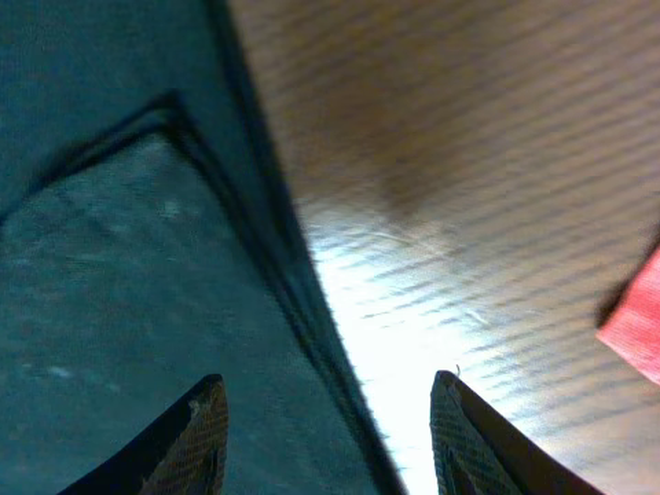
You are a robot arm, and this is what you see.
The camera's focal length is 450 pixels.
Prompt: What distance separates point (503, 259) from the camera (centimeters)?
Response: The camera is 12.0 cm from point (503, 259).

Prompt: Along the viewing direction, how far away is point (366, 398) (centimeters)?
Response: Depth: 13.9 cm.

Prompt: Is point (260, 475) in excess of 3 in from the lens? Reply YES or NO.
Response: YES

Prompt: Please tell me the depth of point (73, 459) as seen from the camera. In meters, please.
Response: 0.154 m from the camera.

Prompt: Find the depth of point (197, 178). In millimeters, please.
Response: That's 118 mm.

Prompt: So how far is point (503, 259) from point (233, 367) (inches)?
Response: 3.4 in

